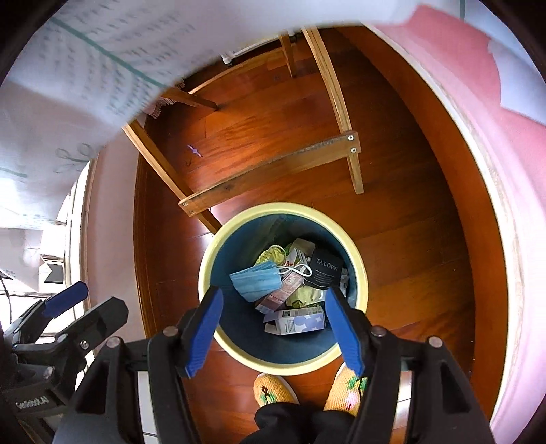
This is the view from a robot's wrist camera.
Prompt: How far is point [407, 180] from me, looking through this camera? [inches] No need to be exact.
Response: 17 in

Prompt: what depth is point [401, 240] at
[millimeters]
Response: 426 mm

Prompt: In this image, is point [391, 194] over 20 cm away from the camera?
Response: yes

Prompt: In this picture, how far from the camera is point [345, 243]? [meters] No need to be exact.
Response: 0.25 m

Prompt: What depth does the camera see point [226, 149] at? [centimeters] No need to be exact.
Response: 63 cm

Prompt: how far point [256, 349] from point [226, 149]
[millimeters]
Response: 587 mm

